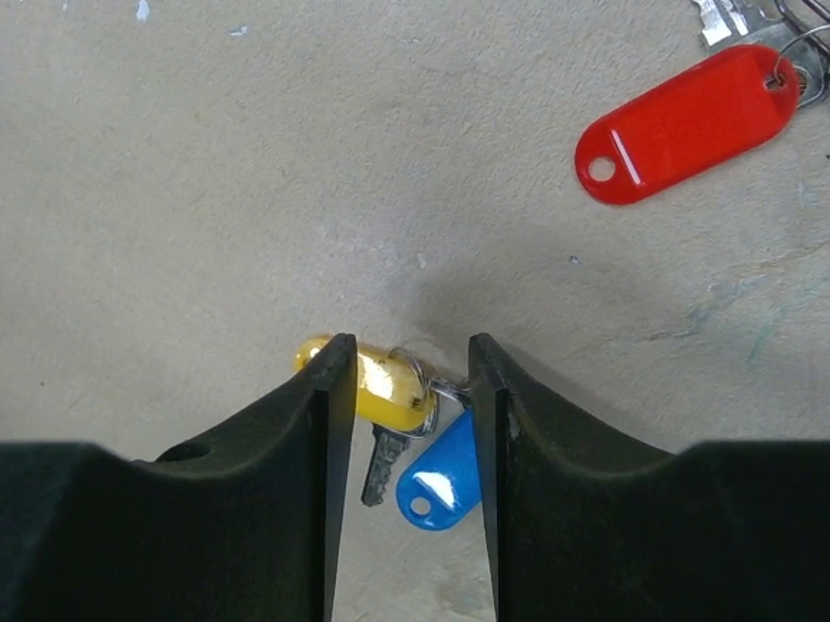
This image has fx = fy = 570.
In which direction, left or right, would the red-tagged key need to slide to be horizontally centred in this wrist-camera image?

left

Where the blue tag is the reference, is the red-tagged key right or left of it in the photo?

right

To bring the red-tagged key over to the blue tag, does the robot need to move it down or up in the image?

down

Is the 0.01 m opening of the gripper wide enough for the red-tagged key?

no

